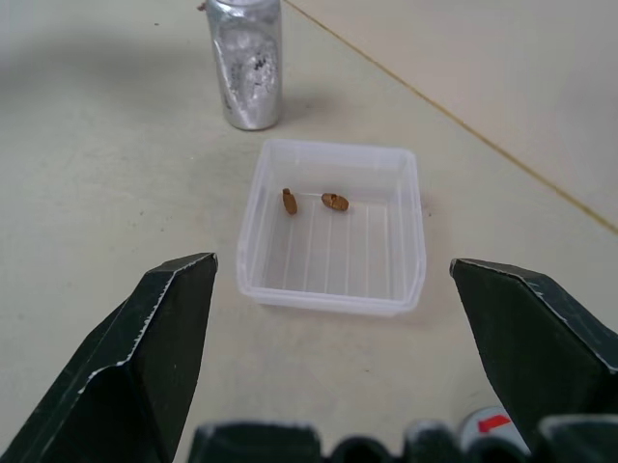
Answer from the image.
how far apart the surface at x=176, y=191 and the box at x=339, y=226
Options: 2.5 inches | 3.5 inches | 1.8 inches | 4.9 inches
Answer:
4.9 inches
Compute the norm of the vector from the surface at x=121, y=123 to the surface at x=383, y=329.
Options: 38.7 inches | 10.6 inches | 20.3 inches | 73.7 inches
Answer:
10.6 inches
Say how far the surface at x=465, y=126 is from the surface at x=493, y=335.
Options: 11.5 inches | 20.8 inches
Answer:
11.5 inches
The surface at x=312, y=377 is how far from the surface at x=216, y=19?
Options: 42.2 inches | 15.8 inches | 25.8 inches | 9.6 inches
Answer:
9.6 inches
